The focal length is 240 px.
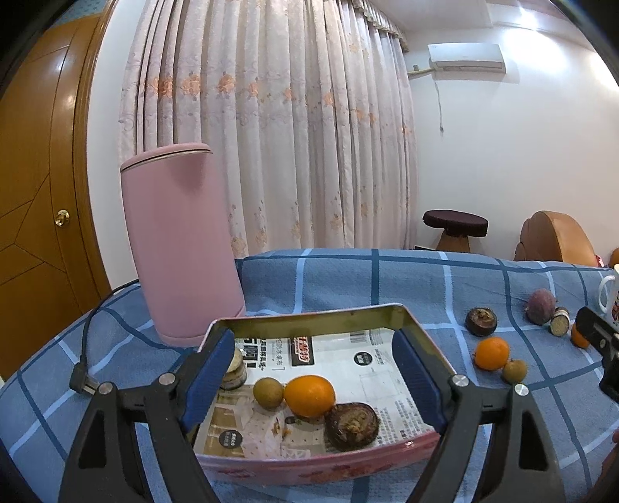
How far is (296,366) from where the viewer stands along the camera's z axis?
22.1 cm

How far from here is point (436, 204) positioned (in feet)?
7.328

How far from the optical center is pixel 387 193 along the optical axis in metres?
1.904

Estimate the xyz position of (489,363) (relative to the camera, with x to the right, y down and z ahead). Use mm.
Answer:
(175, 95, 173)

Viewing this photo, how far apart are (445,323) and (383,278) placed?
10.3 cm

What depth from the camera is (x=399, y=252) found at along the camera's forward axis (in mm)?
336

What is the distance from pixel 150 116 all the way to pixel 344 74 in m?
1.191

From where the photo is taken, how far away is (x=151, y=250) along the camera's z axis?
21.0 cm

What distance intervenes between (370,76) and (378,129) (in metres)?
0.472

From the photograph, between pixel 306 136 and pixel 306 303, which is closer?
pixel 306 303

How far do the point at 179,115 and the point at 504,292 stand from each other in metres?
1.071

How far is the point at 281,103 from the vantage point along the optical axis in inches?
37.82

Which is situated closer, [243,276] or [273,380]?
[273,380]

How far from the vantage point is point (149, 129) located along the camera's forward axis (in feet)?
1.861

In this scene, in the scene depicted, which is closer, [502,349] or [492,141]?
[502,349]

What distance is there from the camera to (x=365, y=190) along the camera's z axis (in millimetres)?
1612

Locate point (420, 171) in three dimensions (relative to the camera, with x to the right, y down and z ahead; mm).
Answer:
(1166, -1026, 2221)

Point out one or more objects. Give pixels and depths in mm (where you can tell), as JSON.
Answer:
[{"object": "small brown fruit", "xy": [268, 393], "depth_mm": 169}, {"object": "black cable plug", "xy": [81, 379]}, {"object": "tall pink cylinder", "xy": [182, 248], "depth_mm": 221}, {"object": "dark round fruit", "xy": [352, 426], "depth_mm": 131}, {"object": "pink tin tray", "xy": [412, 324]}]
